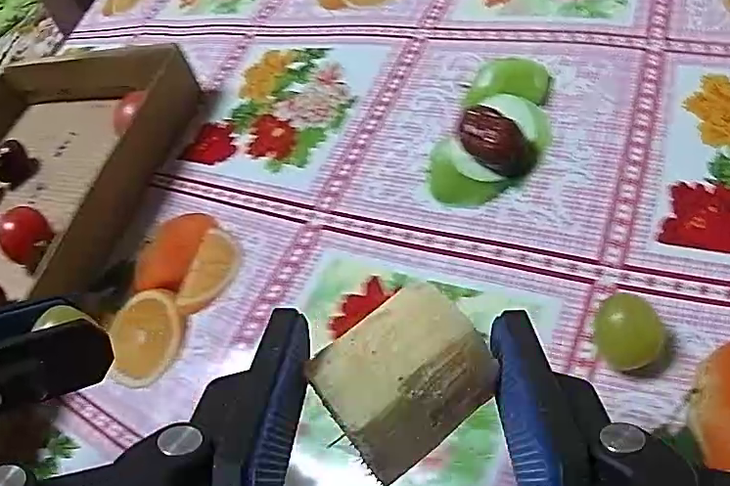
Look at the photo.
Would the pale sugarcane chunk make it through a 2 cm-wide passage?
no
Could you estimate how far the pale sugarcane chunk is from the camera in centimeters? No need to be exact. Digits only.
11
